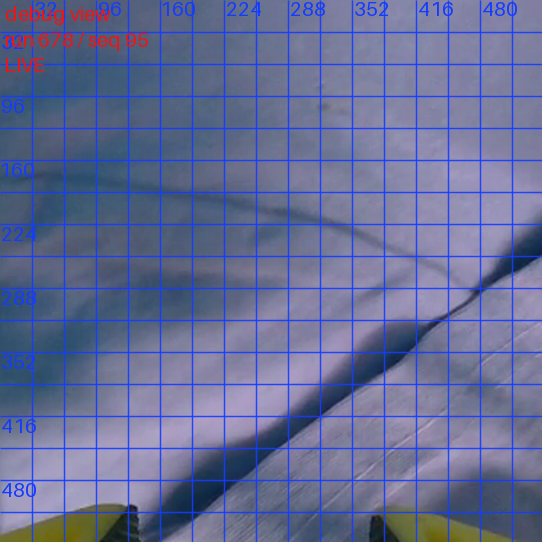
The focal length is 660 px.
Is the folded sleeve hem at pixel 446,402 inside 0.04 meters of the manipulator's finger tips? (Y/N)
N
